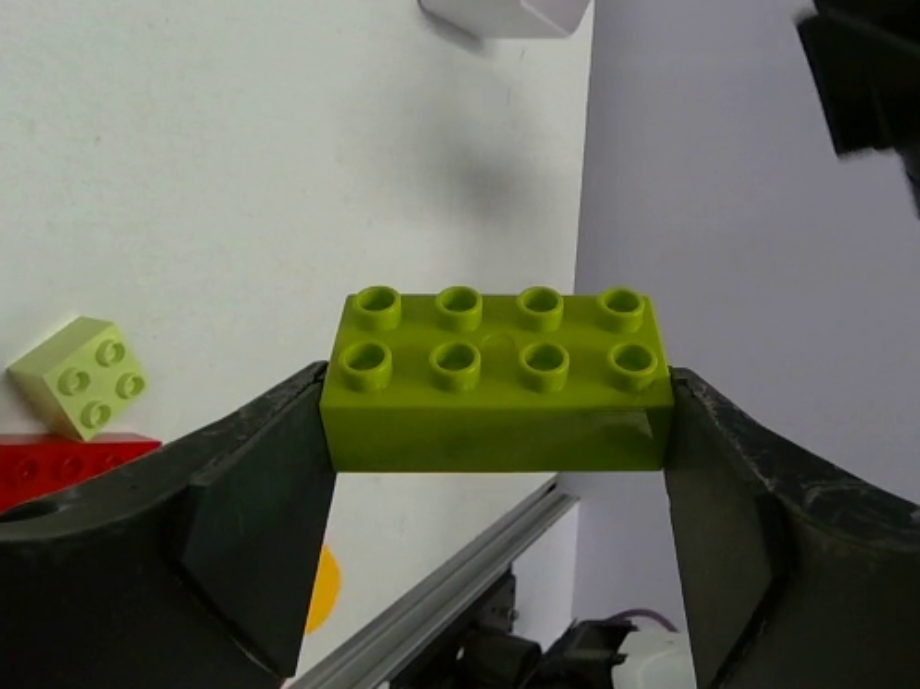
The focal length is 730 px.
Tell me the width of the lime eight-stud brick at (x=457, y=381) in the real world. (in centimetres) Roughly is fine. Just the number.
4
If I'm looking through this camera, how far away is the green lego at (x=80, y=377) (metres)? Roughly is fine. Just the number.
0.25
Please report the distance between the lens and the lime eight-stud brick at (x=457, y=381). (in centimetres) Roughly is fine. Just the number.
12
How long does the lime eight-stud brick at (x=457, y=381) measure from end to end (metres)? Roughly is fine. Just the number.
0.06
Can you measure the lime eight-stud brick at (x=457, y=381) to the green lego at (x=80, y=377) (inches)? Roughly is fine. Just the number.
8
